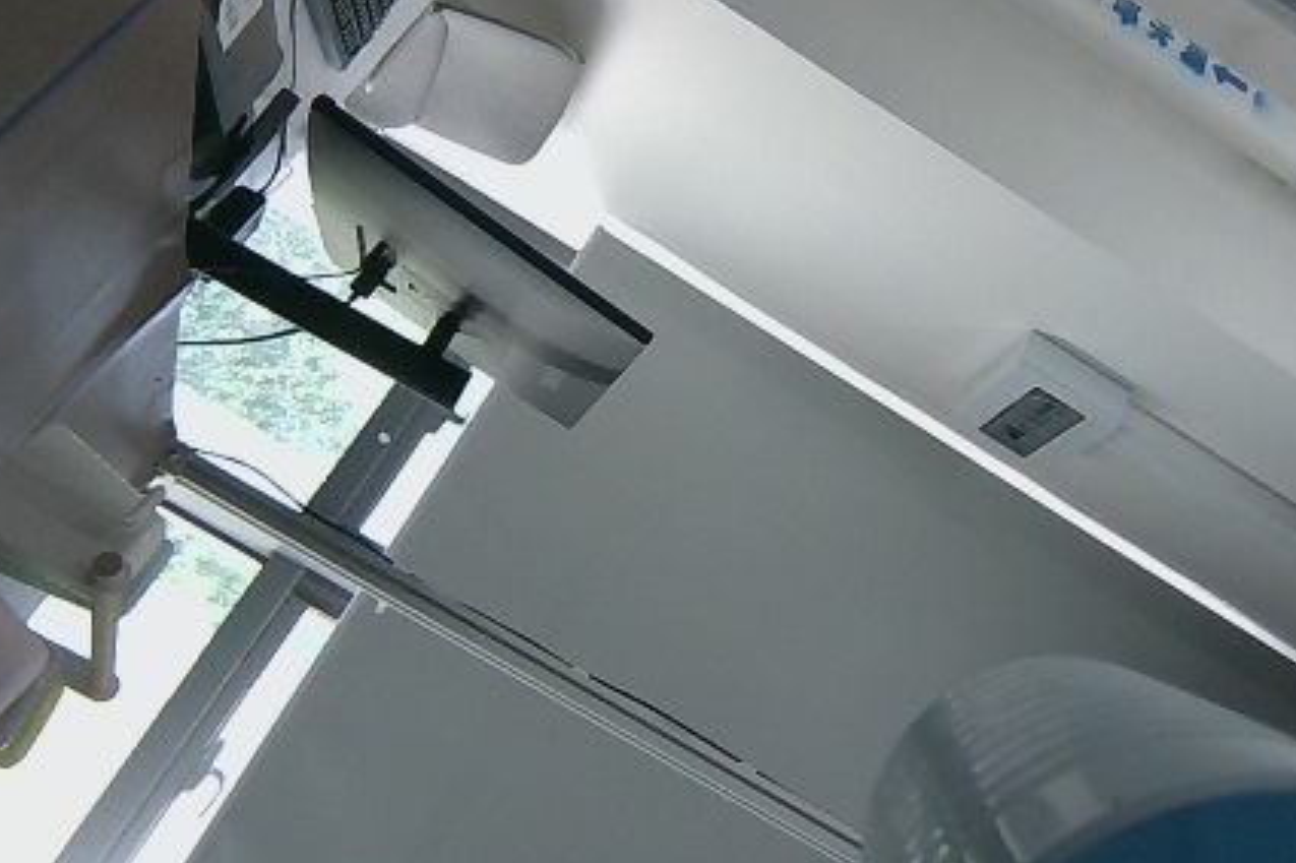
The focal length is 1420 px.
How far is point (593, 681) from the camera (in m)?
1.49
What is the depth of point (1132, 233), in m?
2.55
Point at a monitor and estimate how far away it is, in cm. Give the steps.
Position in the image: (431, 248)
Edge pixels: (309, 157), (603, 391)
Span in the image = √((603 − 309)² + (391 − 157)²) = 376 px
Physical span ≈ 32.2 cm
Distance from the camera = focal length × physical span ÷ span in the image = 1420 × 32.2 ÷ 376 = 121.6 cm
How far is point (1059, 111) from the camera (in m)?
2.59
